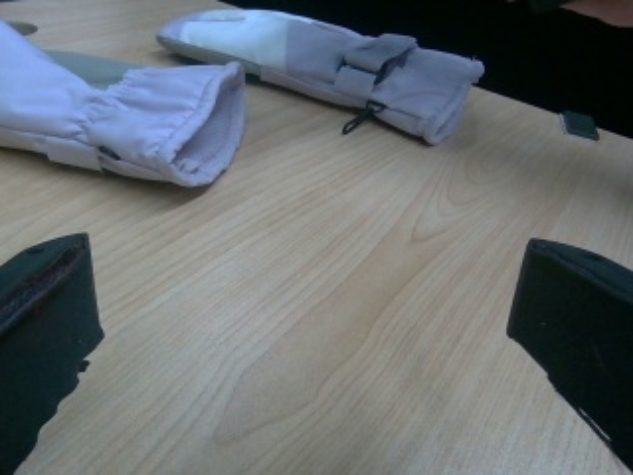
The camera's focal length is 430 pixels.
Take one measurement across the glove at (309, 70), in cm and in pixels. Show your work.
Actual size ≈ 22.8 cm
Opposite edges: (163, 43), (463, 100)
Size in the image = √((463 − 163)² + (100 − 43)²) = 305 px
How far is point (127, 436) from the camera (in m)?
0.122
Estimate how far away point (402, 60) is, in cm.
28.8
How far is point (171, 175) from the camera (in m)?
0.197
